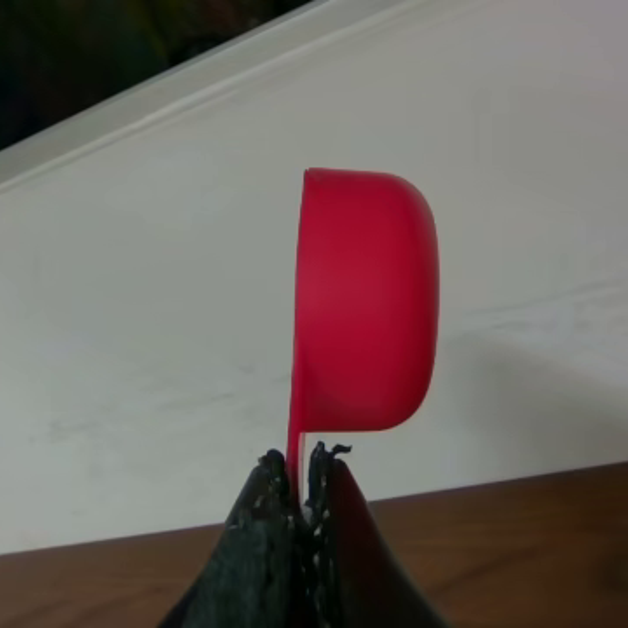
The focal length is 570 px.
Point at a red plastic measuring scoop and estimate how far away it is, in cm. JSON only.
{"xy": [367, 273], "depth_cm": 9.3}
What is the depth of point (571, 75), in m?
0.316
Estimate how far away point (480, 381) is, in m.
0.418
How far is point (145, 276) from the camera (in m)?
0.431
